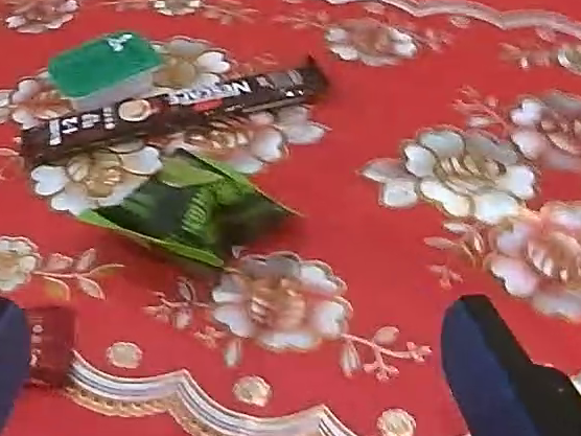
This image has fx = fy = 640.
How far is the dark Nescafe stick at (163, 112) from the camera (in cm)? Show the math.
Physical size ≈ 15.0 cm
Endpoints: (20, 147), (324, 75)
Size in the image = √((324 − 20)² + (147 − 75)²) = 312 px
Distance from the camera = focal length × physical size ÷ size in the image = 640 × 15.0 ÷ 312 = 30.8 cm
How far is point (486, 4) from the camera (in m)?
0.359
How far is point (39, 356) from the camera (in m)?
0.214
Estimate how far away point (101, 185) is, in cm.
27.9
